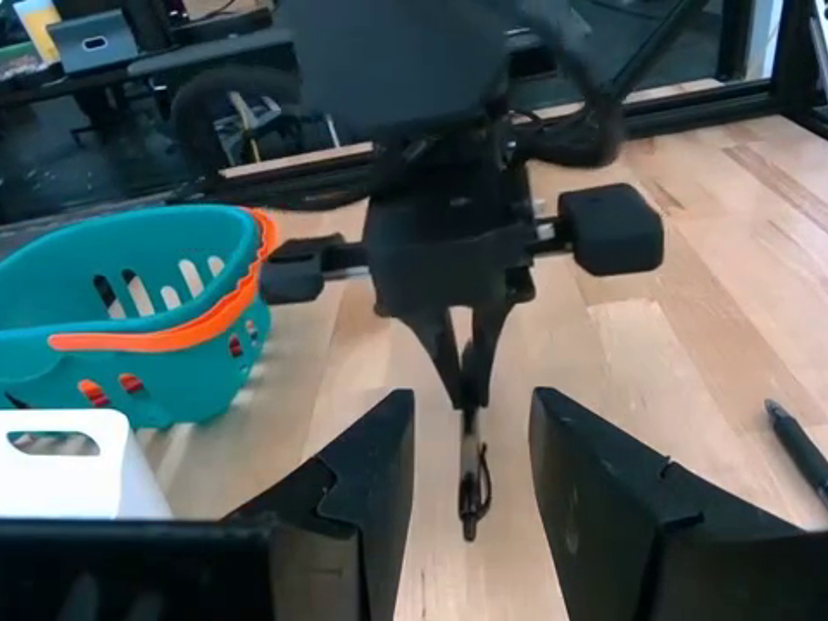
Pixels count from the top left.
Input: Would an arrow drawn from the gripper pointing toward the black rubber grip aim to the right or left?
Output: right
Input: With the gripper at the image centre, which of its sides is more likely to bump the black rubber grip, left or right?
Output: right
